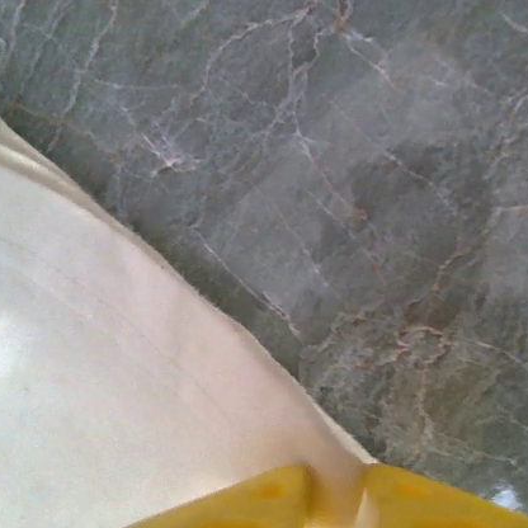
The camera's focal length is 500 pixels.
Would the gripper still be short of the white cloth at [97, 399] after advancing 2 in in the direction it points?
nope
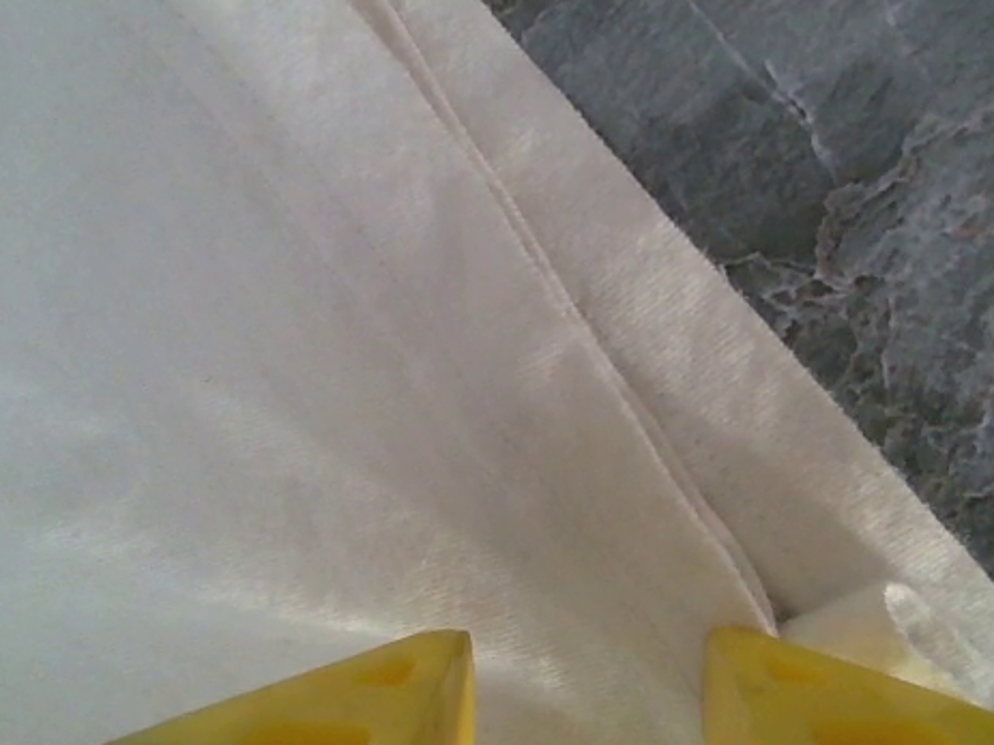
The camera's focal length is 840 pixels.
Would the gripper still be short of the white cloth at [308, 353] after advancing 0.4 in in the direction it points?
yep
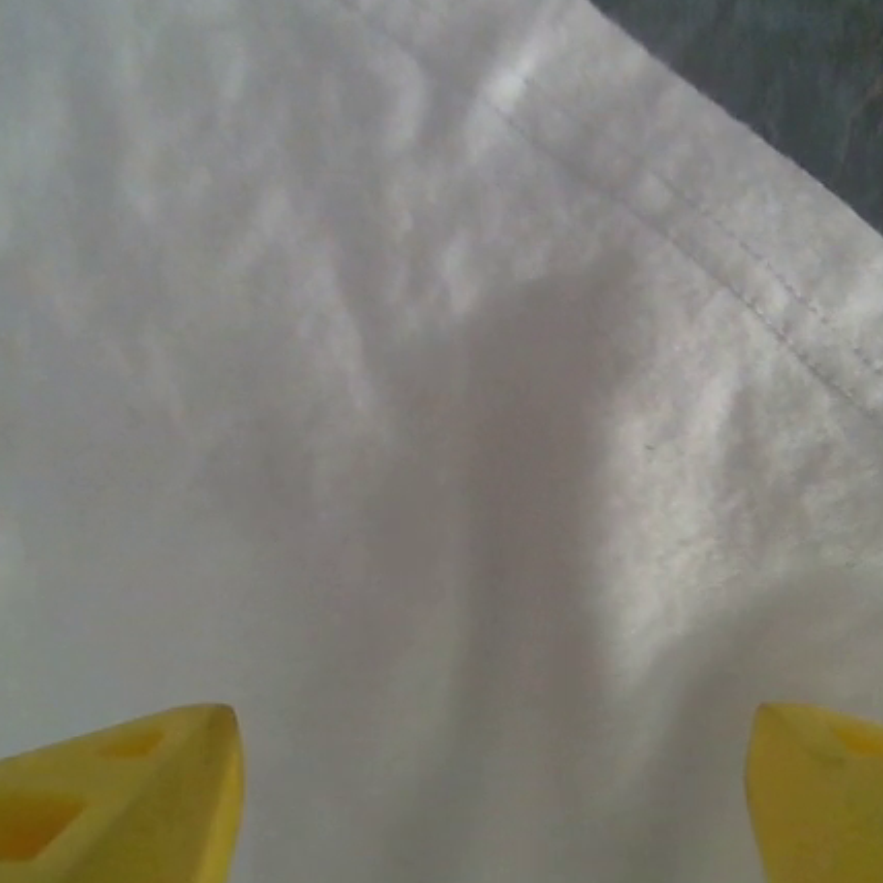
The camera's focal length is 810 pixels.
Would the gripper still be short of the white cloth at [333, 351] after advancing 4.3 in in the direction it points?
nope
